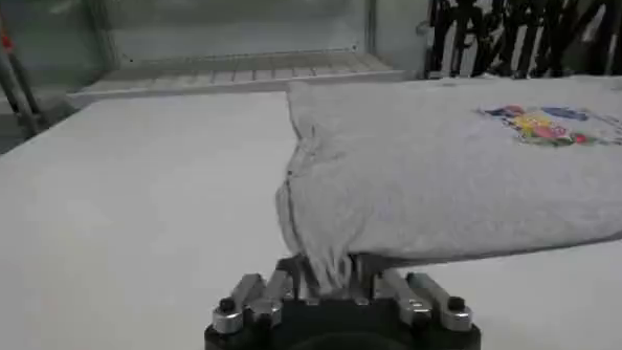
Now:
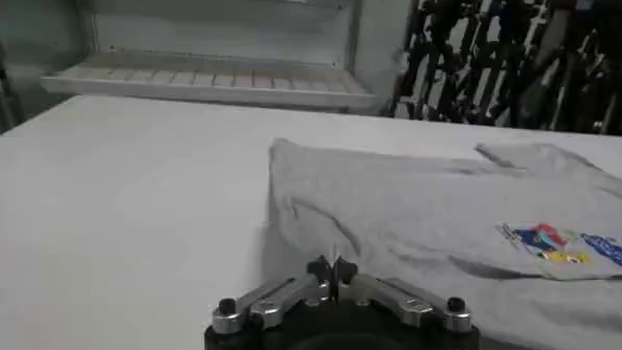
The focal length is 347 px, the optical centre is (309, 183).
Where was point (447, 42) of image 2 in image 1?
[475, 4]
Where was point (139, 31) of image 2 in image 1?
[156, 41]
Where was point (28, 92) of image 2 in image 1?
[55, 109]
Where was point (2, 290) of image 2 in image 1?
[18, 293]
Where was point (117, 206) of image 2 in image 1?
[141, 197]
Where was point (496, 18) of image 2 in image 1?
out of view
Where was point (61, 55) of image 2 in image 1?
[83, 73]
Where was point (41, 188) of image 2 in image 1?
[61, 187]
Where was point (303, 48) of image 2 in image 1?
[320, 36]
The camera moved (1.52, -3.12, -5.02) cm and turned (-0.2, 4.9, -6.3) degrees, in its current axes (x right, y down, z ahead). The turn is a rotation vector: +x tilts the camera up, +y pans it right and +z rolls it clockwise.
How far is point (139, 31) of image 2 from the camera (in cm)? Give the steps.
In image 1: (156, 41)
Lens distortion: small
Corrected for the turn = (156, 41) rotated by (0.2, -4.9, 6.3) degrees = (137, 15)
Parallax in y = 15 − 31 = -16 px
Pixels from centre = 15 − 183 = -168 px
Depth = (focal length × move down − pixels from centre × move ahead) ÷ parallax = (347 × (-3.12) − (-168) × (-5.02)) ÷ (-16) = (-1082.64 − 843.36) ÷ (-16) = -1926 ÷ (-16) = 120.4 cm
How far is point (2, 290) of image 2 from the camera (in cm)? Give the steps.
In image 1: (18, 293)
Lens distortion: small
Corrected for the turn = (18, 293) rotated by (0.2, -4.9, 6.3) degrees = (-48, 264)
Parallax in x = -48 − 2 = -50 px
Pixels from centre = -48 − 309 = -357 px
Depth = (focal length × move right − pixels from centre × move ahead) ÷ parallax = (347 × 1.52 − (-357) × (-5.02)) ÷ (-50) = (527.44 − 1792.14) ÷ (-50) = -1264.7 ÷ (-50) = 25.3 cm
